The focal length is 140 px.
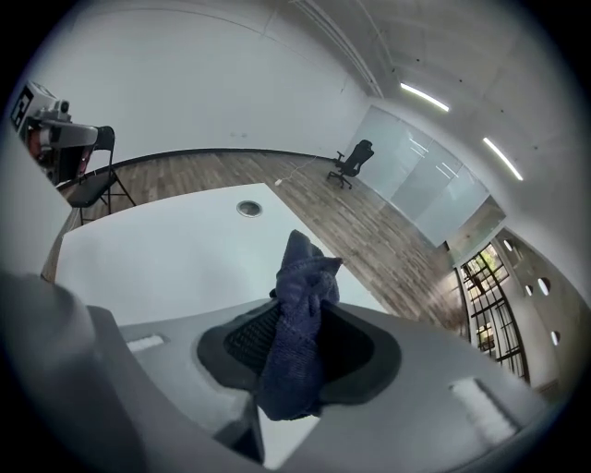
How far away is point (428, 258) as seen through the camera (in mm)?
2284

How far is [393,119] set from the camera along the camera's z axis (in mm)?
2754

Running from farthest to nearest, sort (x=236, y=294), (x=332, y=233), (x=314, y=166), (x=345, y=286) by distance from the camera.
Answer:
(x=314, y=166) > (x=332, y=233) > (x=345, y=286) > (x=236, y=294)

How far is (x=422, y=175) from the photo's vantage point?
279.5 cm

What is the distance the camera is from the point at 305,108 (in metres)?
2.338

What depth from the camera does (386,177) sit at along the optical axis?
3.470 meters

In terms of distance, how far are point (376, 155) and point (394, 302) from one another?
392.6cm

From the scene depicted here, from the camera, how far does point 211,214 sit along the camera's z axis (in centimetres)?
28.9

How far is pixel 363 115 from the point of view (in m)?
3.233

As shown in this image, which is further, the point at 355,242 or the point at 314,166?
the point at 314,166

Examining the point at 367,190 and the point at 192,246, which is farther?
the point at 367,190

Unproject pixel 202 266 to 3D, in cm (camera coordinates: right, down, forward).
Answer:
(-16.7, 5.7, 21.0)

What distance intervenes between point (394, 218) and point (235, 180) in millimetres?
3327

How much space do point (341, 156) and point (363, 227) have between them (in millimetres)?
1601

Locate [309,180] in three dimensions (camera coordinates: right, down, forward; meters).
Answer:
(0.193, -0.977, 2.472)

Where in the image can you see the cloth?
[303, 296]

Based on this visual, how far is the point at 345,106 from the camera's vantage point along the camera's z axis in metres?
2.753

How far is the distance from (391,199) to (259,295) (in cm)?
444.6
